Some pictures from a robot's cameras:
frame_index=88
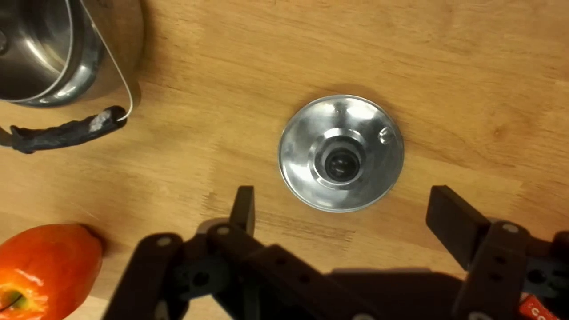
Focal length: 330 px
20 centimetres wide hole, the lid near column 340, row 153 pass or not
Yes
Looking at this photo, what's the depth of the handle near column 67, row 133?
21.1 centimetres
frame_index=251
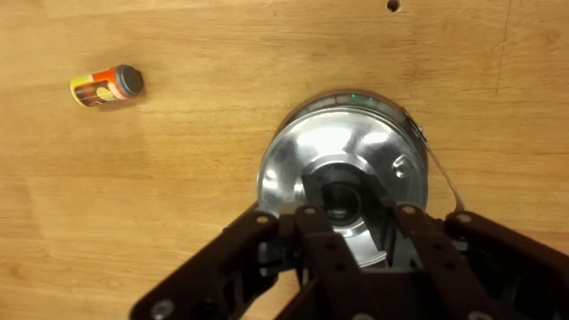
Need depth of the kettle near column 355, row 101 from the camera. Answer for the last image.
18.4 centimetres
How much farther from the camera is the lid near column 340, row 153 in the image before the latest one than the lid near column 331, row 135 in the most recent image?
6.7 centimetres
